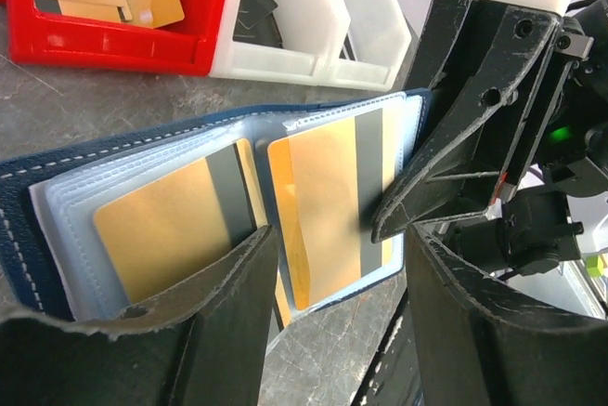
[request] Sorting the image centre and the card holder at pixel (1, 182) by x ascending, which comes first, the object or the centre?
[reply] The object
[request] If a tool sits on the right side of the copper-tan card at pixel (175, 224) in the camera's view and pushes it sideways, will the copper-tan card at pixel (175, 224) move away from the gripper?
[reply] Yes
